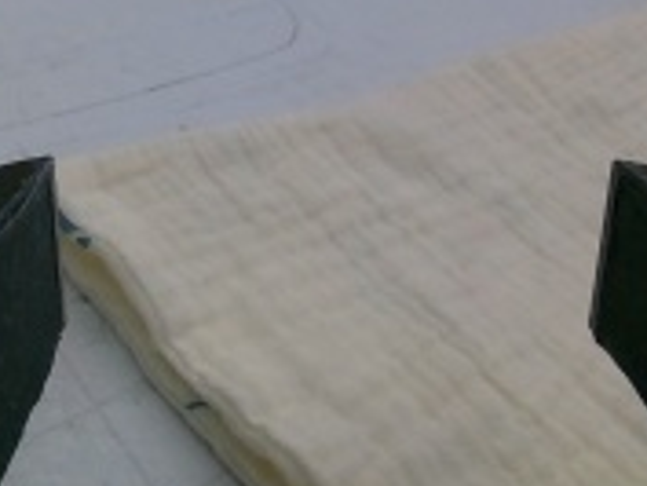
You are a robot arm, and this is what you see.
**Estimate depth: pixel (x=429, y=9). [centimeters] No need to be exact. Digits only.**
31

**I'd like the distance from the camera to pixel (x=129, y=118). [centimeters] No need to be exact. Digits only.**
21

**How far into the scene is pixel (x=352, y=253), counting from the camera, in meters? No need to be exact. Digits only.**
0.20

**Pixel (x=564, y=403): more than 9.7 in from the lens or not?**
Nope.

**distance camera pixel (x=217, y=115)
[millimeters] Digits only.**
224

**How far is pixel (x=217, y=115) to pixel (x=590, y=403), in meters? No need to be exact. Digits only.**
0.12

